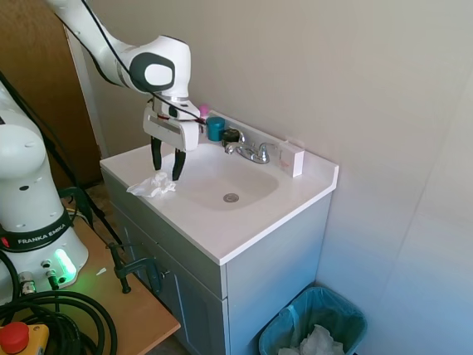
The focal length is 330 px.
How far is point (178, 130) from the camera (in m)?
0.814
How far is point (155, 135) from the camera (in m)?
0.881
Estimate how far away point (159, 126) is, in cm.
85.9
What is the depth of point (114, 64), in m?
0.715
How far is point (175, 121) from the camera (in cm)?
79.6
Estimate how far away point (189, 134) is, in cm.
79.9
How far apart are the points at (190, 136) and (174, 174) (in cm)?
12.8
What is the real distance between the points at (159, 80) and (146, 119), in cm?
19.3
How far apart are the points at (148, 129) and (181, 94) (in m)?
0.160
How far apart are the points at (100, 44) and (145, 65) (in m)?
0.129
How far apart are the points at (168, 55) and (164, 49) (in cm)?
1.3
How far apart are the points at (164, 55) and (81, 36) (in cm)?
16.8
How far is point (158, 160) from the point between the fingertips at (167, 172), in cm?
4.7
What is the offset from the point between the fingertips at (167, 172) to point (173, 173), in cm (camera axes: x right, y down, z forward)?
3.0, 0.5, -3.9
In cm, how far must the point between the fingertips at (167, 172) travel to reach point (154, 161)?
5.1
